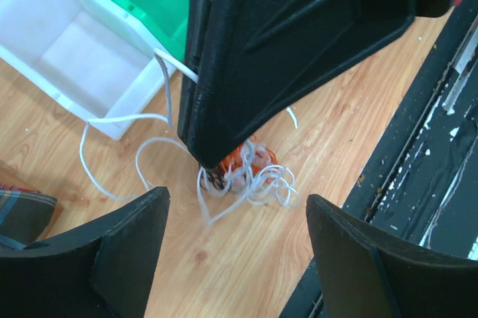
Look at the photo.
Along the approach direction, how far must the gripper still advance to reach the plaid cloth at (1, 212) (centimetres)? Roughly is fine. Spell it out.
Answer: five centimetres
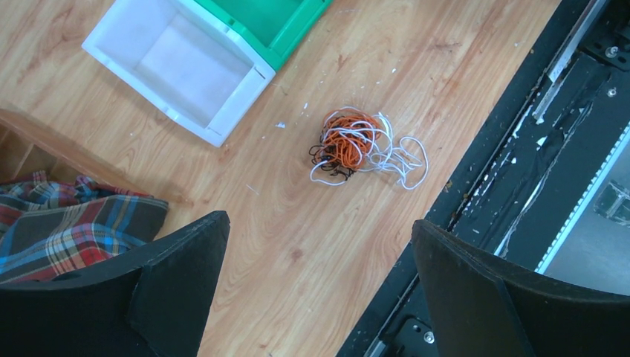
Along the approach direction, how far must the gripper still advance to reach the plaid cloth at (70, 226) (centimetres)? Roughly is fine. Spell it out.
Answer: eight centimetres
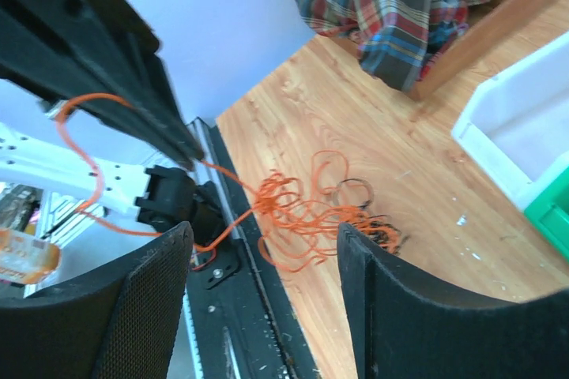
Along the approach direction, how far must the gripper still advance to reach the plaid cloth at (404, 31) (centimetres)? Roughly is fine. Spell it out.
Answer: thirty-two centimetres
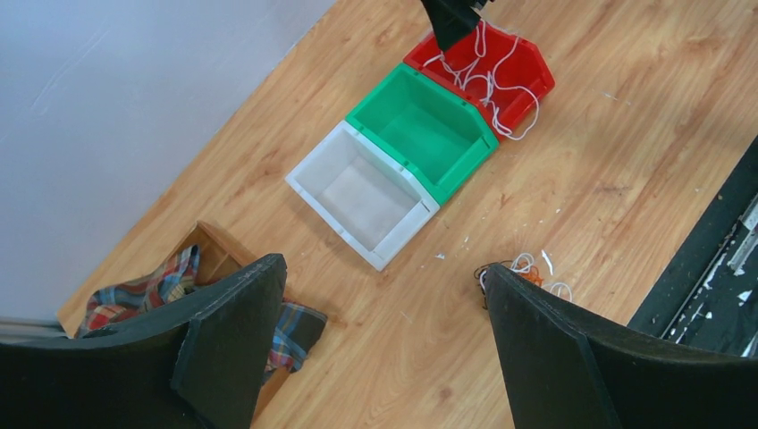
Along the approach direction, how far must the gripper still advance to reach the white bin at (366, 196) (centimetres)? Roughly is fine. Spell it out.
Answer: thirty-two centimetres
